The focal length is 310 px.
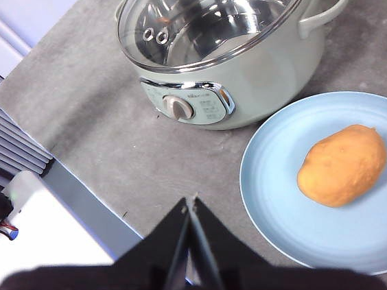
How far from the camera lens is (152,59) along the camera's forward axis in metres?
0.410

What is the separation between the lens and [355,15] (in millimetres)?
435

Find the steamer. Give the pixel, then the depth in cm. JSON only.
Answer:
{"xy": [267, 71], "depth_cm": 32.9}

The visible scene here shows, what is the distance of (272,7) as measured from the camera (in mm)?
431

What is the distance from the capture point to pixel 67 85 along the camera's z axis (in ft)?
2.070

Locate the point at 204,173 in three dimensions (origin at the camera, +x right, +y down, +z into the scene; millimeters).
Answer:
(15, 38, 407)

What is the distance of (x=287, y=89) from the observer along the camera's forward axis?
36.2cm

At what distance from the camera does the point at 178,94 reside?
345mm

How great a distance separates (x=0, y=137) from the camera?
1434 millimetres

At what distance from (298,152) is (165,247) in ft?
1.011

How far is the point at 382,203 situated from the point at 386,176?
1.18 inches

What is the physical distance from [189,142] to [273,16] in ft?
0.695

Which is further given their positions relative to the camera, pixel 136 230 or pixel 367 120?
pixel 136 230

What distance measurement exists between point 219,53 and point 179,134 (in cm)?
14.3

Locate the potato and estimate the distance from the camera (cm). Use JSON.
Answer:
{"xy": [341, 165], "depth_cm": 28.7}

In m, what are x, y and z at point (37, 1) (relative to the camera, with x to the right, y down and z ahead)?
(-0.631, -0.581, 1.251)

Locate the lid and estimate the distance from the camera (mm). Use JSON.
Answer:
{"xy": [191, 30], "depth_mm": 475}

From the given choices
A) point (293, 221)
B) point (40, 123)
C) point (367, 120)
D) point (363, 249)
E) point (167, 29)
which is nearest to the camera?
point (363, 249)

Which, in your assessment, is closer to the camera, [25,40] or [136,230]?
[136,230]

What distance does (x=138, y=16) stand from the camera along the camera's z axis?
421mm
